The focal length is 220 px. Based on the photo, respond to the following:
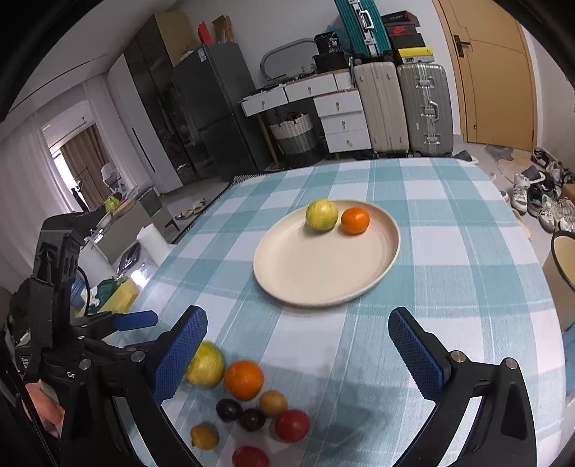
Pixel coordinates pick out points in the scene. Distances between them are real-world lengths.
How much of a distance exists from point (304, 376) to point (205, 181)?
2.70 metres

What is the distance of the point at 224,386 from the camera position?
0.19 metres

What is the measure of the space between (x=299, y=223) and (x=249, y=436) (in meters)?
0.30

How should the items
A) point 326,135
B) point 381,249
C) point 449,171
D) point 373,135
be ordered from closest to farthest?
point 381,249, point 449,171, point 373,135, point 326,135

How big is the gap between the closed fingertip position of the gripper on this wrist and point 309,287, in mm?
134

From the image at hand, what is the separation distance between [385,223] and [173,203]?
2692 millimetres

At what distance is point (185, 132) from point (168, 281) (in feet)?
7.64

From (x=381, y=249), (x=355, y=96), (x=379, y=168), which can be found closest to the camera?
(x=381, y=249)

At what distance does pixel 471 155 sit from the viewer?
1207 millimetres

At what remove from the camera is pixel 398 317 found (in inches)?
3.80

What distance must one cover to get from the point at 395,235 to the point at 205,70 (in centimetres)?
204.7

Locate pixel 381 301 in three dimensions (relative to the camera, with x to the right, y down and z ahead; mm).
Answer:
(89, 56, 220)

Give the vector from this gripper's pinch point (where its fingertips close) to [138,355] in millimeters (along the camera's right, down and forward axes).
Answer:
(-61, 4, -69)

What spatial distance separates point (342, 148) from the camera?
155.6 centimetres

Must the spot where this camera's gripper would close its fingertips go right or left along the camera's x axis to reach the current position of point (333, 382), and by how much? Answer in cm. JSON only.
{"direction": "right", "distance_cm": 3.1}

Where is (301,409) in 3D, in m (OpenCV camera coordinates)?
(0.003, 0.144, 0.159)

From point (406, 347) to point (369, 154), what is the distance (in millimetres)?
1692

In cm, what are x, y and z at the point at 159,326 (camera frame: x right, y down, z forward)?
(-22.3, 12.4, 28.7)

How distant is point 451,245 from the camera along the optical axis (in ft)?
0.78

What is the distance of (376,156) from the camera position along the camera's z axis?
1479 mm

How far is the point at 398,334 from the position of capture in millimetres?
95

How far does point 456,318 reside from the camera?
17.1 centimetres

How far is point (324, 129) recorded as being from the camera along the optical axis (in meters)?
1.49

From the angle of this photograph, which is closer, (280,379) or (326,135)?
(280,379)

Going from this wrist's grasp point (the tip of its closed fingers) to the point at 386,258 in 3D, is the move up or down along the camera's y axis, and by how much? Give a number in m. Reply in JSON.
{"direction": "up", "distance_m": 0.025}

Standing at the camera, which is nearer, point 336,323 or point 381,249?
point 336,323

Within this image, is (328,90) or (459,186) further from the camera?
(328,90)
